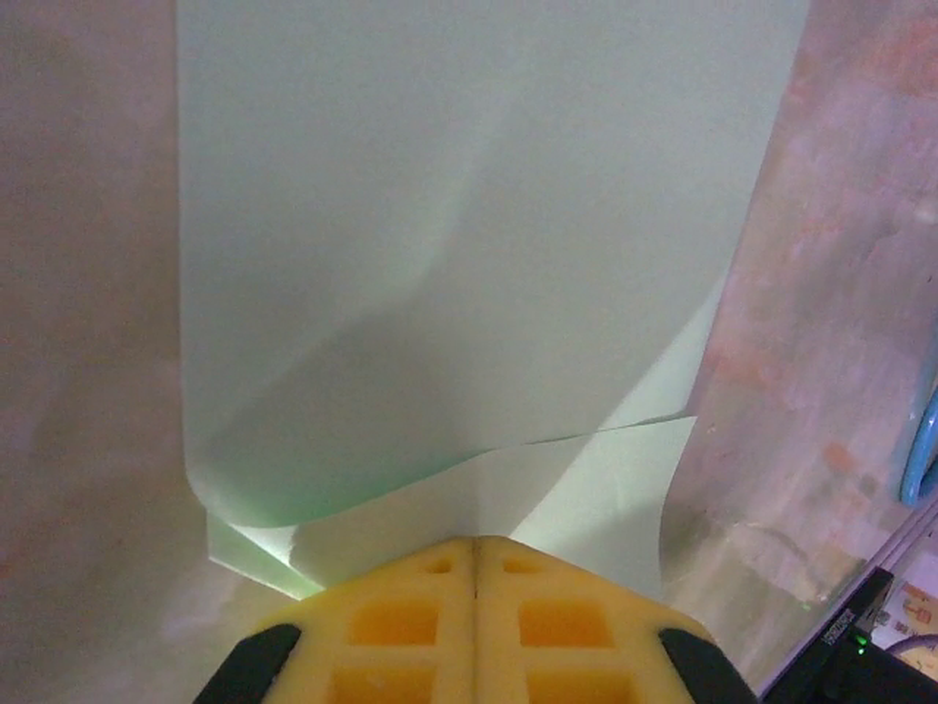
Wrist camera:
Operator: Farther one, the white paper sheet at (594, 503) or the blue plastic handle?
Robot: The blue plastic handle.
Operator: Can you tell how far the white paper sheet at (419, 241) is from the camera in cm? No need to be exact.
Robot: Around 7 centimetres.
